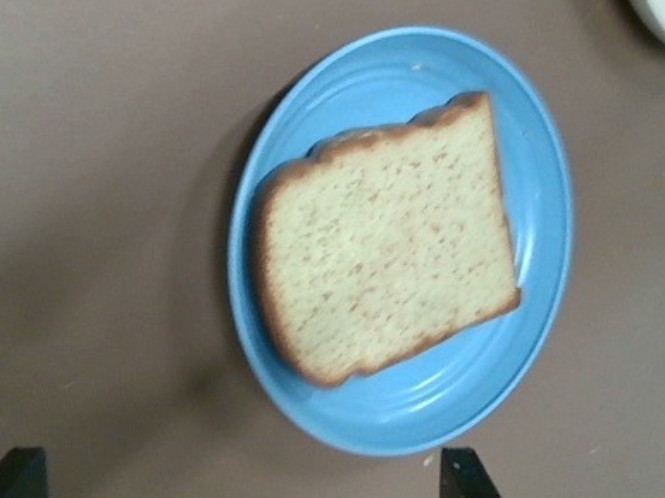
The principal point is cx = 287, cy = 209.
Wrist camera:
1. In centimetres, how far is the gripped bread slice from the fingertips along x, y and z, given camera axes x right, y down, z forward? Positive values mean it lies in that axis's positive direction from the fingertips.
[5.2, -5.2, 13.9]
